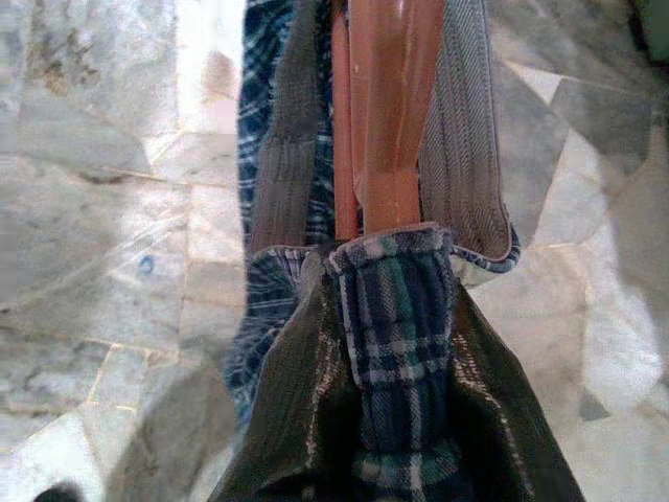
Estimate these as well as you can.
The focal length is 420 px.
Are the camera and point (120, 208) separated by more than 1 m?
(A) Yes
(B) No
B
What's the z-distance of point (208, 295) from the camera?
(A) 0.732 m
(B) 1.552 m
A
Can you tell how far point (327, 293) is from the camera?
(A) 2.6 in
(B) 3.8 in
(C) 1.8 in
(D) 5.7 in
A
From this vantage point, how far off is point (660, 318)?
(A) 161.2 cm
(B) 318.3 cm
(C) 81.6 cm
C
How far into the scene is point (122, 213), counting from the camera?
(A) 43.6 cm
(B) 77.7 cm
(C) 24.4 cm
B
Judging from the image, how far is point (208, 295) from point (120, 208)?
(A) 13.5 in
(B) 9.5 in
B
